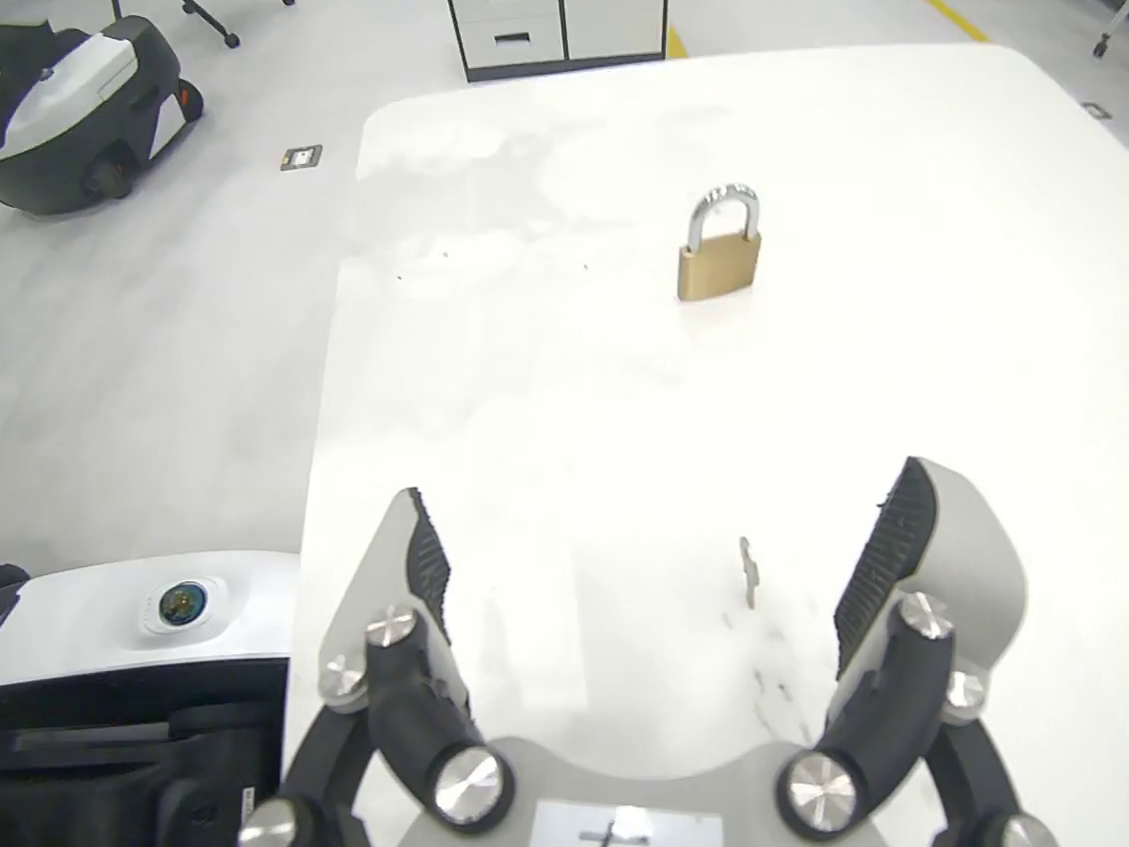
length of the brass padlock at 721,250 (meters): 0.059
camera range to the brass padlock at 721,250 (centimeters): 25.0
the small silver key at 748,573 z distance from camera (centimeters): 20.1
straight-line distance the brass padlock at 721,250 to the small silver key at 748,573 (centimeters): 16.6
